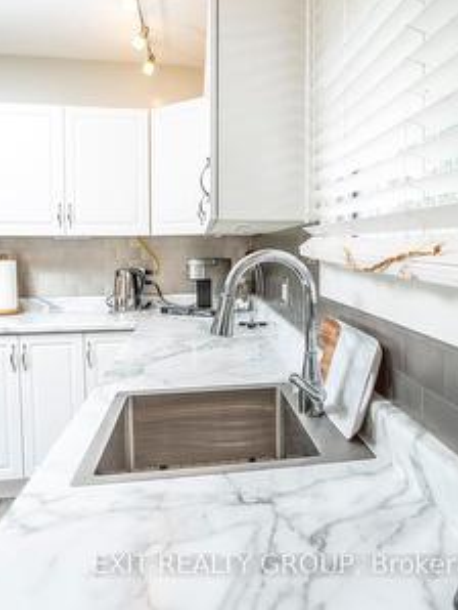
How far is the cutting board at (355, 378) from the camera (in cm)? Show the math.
Endpoints: (345, 322), (348, 439)
Real size ≈ 25.9 cm
Size in pixels = √((348 - 345)² + (439 - 322)²) = 117 px
Focal length ≈ 470 px
Distance from the camera = focal length × real size / size in pixels = 470 × 25.9 / 117 = 104.0 cm
